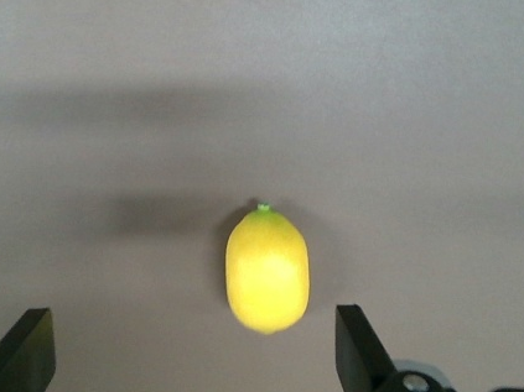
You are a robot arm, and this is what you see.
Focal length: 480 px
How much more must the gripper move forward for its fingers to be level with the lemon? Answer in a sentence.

To be level with the lemon, the gripper must still advance 6.0 inches.

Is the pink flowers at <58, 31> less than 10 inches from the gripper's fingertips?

I can't spot any pink flowers.

